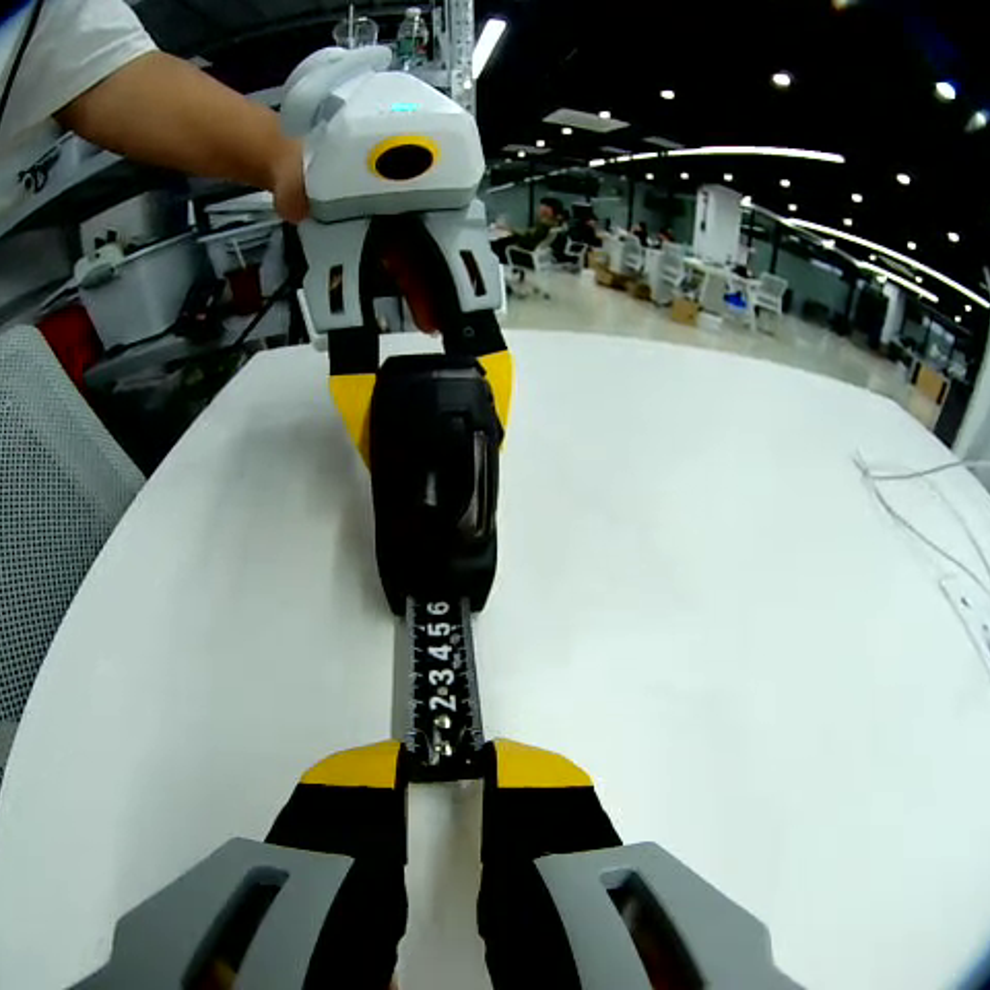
[request] Estimate the camera's range to the numbered blade. (Unit: mm)
[reply] 113
[request] How wide should I open the fingers to get around the numbered blade, in mm?
[reply] 20
